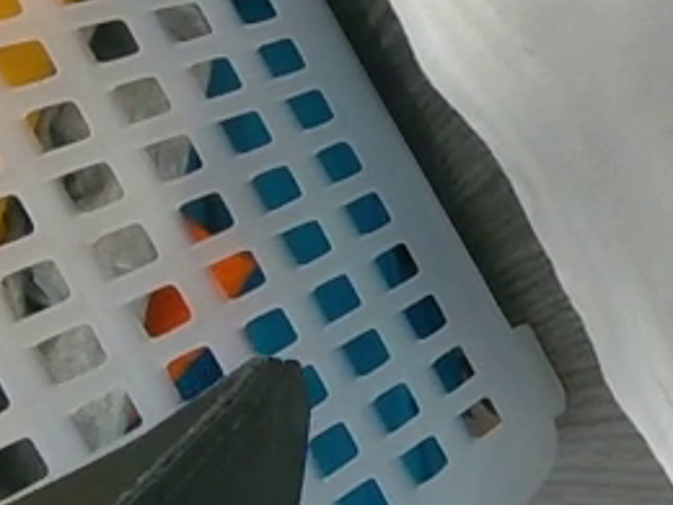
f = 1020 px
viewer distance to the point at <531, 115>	0.158 metres
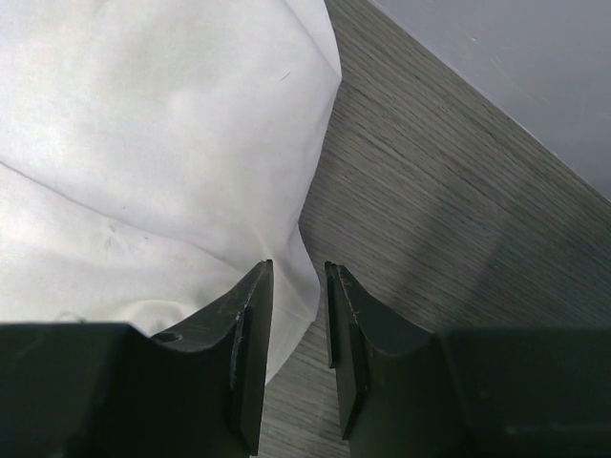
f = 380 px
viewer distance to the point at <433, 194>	0.199 metres
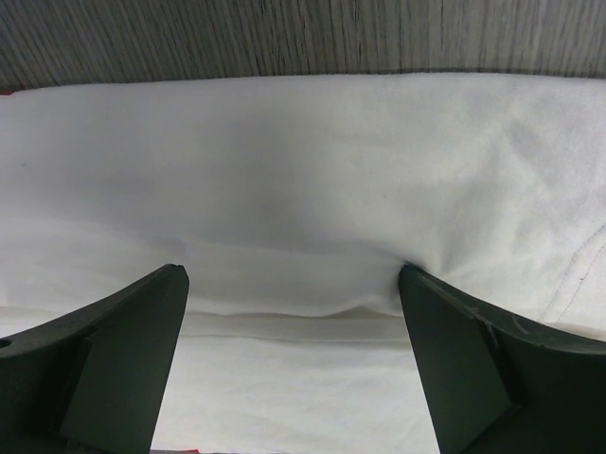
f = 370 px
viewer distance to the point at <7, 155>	0.141 metres
